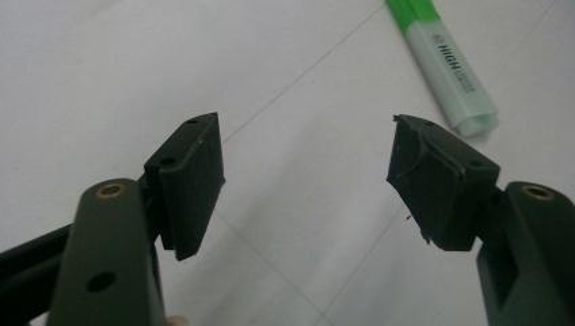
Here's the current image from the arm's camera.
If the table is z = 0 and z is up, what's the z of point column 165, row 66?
around 0.0 cm
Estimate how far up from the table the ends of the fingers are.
around 4.9 cm
